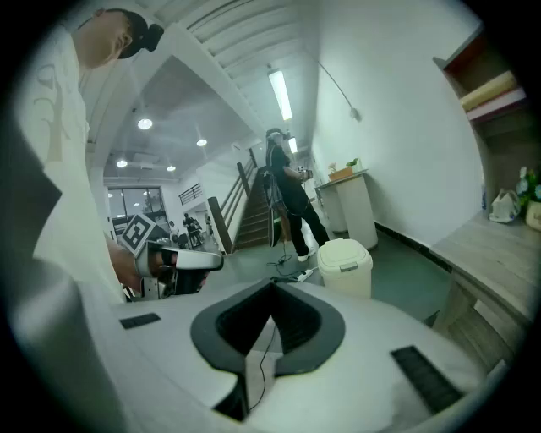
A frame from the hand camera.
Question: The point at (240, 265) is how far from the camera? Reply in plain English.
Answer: The point at (240, 265) sits about 1.91 meters away.

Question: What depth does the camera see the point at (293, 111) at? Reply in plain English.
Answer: 2.47 meters.

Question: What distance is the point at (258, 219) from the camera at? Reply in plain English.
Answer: Approximately 3.29 meters.

